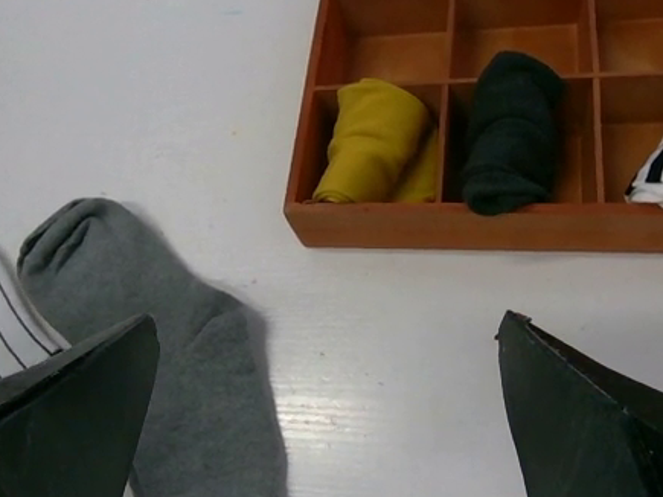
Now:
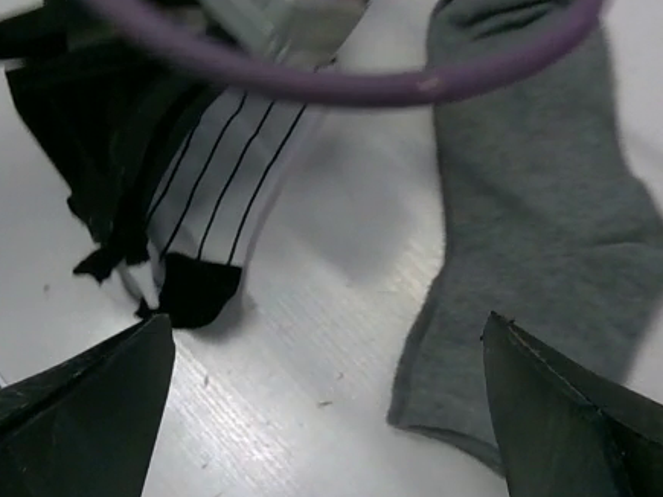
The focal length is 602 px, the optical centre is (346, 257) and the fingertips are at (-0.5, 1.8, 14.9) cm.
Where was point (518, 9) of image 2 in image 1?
[69, 236]
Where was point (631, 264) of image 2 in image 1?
[218, 332]
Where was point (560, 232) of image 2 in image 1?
[173, 345]
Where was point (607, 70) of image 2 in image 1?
[147, 232]
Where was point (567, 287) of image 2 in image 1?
[195, 373]
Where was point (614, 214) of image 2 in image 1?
[194, 310]
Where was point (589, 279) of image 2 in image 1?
[203, 359]
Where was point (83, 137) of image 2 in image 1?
out of view
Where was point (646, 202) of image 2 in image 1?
[208, 289]
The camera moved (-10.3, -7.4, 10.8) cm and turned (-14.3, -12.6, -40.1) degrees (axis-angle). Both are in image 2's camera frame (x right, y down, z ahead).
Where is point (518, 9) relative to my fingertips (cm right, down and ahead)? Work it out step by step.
In image 1: (69, 236)
Lens distortion: small
Corrected for the turn = (69, 236) rotated by (14.3, 12.6, 40.1) degrees = (322, -35)
Parallax in x = 322 - 518 = -196 px
Pixels from centre = 322 - 346 = -24 px
Depth = (focal length * move right - pixels from centre * move ahead) / parallax = (602 * (-10.3) - (-24) * 10.8) / (-196) = (-6200.6 - (-259.2)) / (-196) = -5941.4 / (-196) = 30.3 cm
Right of the camera ≈ 8.8 cm
Down from the camera ≈ -12.6 cm
From the fingertips = (right, down, depth) - fingertips = (8.8, -12.6, 30.3) - (-0.5, 1.8, 14.9) = (9.3, -14.4, 15.4) cm
Between the fingers? no
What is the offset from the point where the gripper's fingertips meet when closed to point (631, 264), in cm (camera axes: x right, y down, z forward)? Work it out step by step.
In image 1: (218, 332)
Lens distortion: small
Corrected for the turn = (218, 332) rotated by (14.3, 12.6, 40.1) degrees = (375, 138)
Parallax in x = 375 - 631 = -256 px
Pixels from centre = 375 - 346 = 29 px
Depth = (focal length * move right - pixels from centre * move ahead) / parallax = (602 * (-10.3) - 29 * 10.8) / (-256) = (-6200.6 - 313.2) / (-256) = -6513.8 / (-256) = 25.4 cm
Right of the camera ≈ 12.2 cm
Down from the camera ≈ 0.3 cm
From the fingertips = (right, down, depth) - fingertips = (12.2, 0.3, 25.4) - (-0.5, 1.8, 14.9) = (12.7, -1.5, 10.5) cm
Between the fingers? no
